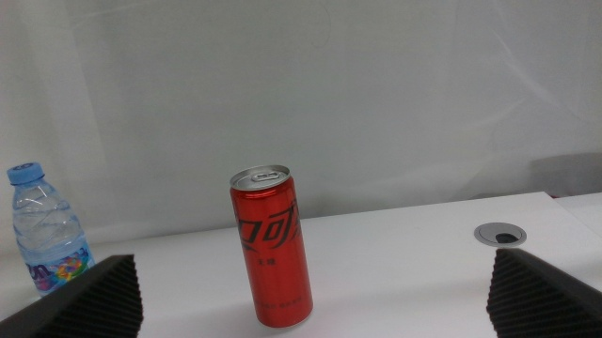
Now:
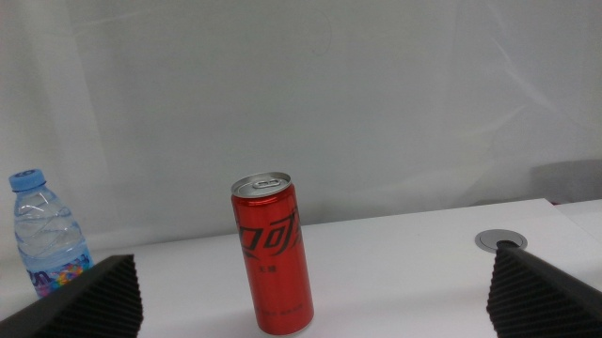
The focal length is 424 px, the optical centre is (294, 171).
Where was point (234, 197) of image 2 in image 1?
[233, 190]
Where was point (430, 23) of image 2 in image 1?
[430, 16]
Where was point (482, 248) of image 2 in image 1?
[481, 241]
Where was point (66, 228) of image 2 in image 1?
[65, 222]
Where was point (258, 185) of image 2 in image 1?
[257, 178]
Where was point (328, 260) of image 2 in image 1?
[327, 253]
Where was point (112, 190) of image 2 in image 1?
[111, 183]
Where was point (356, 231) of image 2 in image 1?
[356, 224]
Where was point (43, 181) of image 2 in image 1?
[42, 174]
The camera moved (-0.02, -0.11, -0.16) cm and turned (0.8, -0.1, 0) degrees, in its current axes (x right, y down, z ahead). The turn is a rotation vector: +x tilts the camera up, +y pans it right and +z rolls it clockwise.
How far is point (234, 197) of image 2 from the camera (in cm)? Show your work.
Same point in image 1: (233, 190)
Lens distortion: small
Corrected for the turn = (233, 190) rotated by (-0.8, 0.1, 0) degrees = (234, 196)
Parallax in y = 196 − 197 = -1 px, too small to triangulate
Estimated depth ≈ 35.5 cm
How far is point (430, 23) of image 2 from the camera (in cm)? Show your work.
Same point in image 1: (430, 16)
Lens distortion: small
Corrected for the turn = (430, 16) rotated by (-0.8, 0.1, 0) degrees = (430, 23)
Parallax in x = 430 − 430 = 0 px, too small to triangulate
Estimated depth ≈ 55.0 cm
